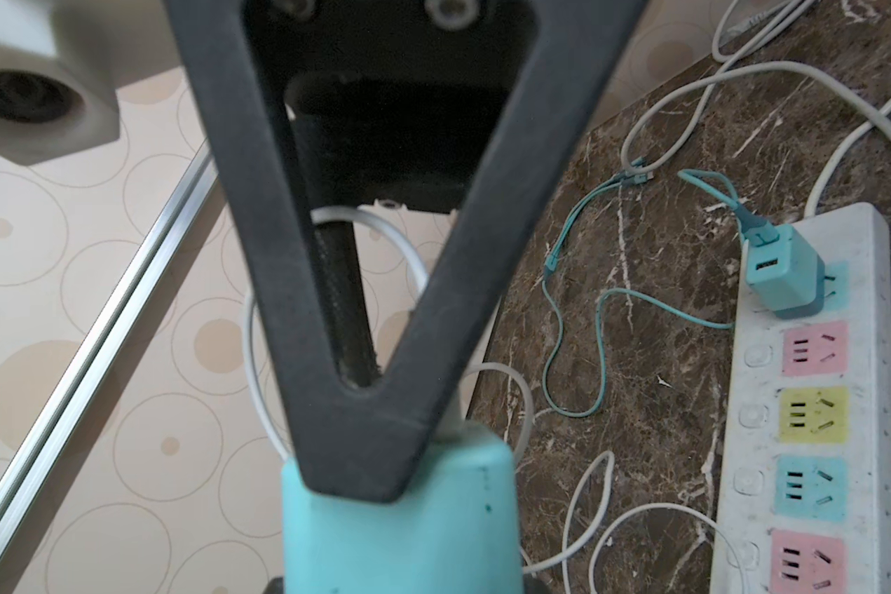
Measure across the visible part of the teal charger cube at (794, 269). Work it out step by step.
True size ≈ 4.4 cm
Opposite edges: (761, 298), (815, 251)
Size in pixels = √((815 − 761)² + (298 − 251)²) = 72 px
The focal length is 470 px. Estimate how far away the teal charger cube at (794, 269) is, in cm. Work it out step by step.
Distance = focal length × true size / size in pixels = 470 × 4.4 / 72 = 28.7 cm
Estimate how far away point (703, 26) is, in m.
0.60
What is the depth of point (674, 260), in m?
0.46
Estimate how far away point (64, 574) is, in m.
0.44
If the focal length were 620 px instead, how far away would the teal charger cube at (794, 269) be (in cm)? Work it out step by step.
Distance = focal length × true size / size in pixels = 620 × 4.4 / 72 = 37.9 cm
